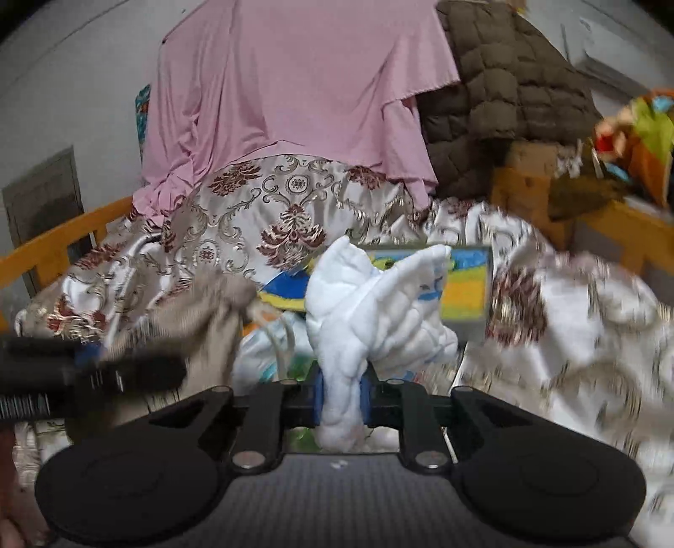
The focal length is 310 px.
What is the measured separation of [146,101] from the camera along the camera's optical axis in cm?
100.2

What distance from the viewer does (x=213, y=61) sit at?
3.050 ft

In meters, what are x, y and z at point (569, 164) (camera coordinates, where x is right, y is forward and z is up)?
(0.400, 0.403, 0.225)

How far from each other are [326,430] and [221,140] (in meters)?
1.229

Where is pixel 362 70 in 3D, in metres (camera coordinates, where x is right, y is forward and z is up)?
(0.083, 0.955, 0.835)

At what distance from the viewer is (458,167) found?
2.458ft

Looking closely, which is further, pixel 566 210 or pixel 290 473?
pixel 566 210

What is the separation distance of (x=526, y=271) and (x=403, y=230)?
0.333 m

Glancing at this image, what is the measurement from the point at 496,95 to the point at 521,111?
0.414 feet

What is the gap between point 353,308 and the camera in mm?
128

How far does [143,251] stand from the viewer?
57.6 centimetres

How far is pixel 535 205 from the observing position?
0.535m

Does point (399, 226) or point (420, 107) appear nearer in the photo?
point (399, 226)

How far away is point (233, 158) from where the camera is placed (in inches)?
43.20

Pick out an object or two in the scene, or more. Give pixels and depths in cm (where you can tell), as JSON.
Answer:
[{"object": "pink cloth", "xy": [287, 93], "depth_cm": 98.2}, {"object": "pouch", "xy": [198, 321]}, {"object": "patterned satin bedspread", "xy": [278, 211], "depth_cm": 73.2}]

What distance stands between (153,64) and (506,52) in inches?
54.71

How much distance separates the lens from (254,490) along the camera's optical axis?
0.047 m

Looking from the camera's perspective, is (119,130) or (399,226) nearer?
(399,226)
